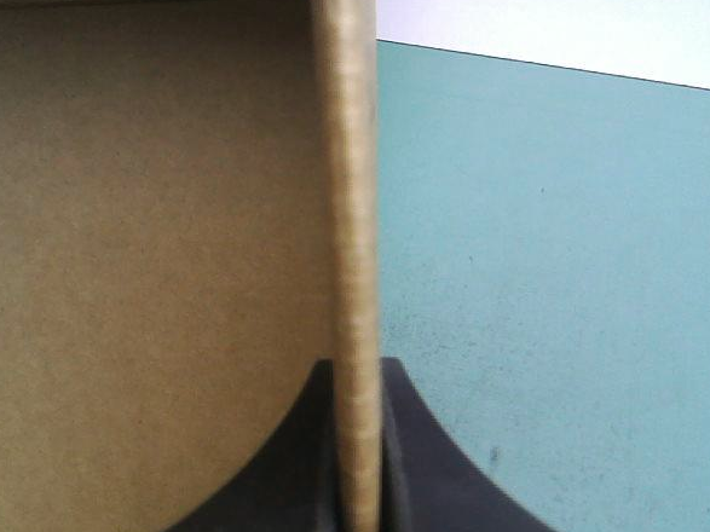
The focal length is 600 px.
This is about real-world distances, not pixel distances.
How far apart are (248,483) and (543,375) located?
38.1 cm

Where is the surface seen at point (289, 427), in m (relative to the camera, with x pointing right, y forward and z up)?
(-0.010, 0.092, -0.025)

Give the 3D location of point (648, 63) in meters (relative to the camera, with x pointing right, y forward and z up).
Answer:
(0.268, 0.545, 0.185)

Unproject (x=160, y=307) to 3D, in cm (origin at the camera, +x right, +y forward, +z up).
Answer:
(-5.8, 17.9, -1.2)

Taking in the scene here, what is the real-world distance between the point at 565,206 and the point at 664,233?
7.6 cm

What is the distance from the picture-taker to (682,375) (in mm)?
422

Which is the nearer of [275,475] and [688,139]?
[275,475]

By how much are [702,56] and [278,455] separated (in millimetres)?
596

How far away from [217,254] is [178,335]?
0.027 metres

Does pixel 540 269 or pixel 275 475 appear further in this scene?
pixel 540 269

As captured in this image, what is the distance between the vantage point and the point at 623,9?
0.539 m

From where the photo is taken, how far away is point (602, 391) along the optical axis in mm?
419

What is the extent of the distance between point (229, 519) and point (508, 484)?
1.193 ft

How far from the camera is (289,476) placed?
78mm

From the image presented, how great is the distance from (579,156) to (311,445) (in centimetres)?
47.8

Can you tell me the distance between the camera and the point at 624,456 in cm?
40.0

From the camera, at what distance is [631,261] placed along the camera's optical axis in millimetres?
462

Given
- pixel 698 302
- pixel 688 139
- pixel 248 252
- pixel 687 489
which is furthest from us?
pixel 688 139

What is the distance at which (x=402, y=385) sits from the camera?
105 millimetres

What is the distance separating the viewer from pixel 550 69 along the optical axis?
21.67 inches

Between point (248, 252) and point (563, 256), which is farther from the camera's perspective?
point (563, 256)

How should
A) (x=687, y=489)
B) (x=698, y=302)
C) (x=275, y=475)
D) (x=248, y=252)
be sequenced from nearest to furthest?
1. (x=275, y=475)
2. (x=248, y=252)
3. (x=687, y=489)
4. (x=698, y=302)

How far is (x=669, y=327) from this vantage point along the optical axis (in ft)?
1.435
